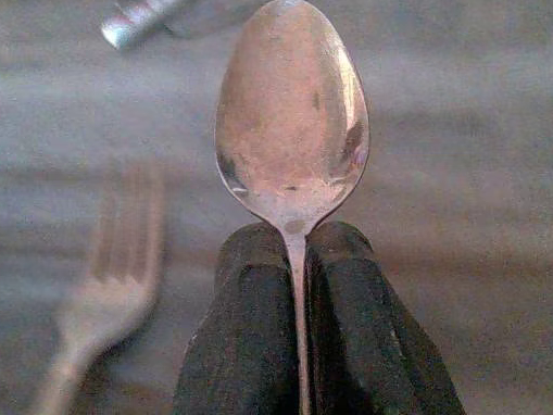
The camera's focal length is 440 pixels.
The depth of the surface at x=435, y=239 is 0.122 m.
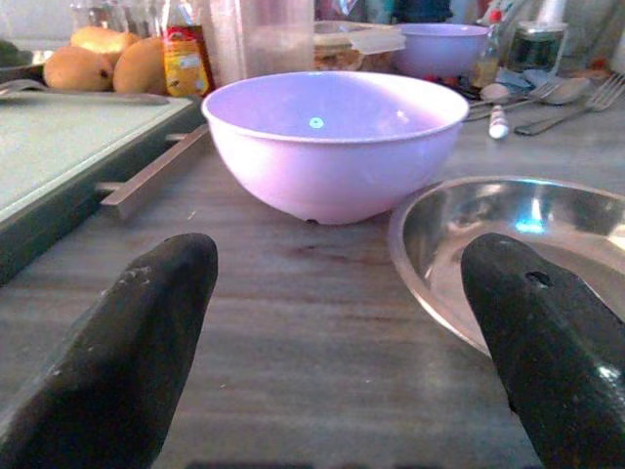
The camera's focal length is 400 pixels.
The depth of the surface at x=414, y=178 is 0.185 m.
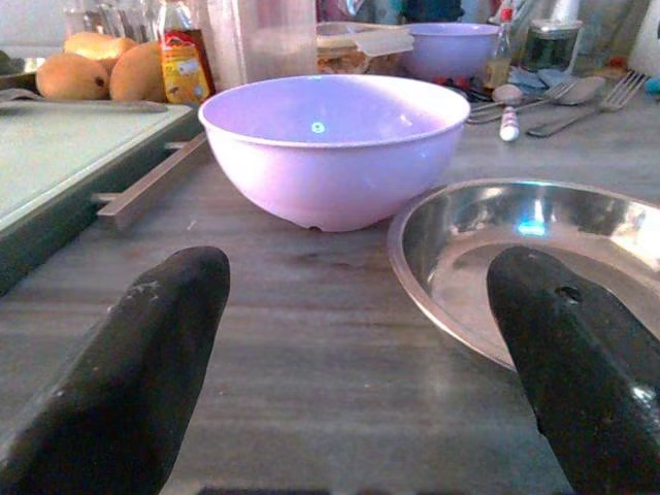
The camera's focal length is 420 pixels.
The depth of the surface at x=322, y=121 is 0.280 m.
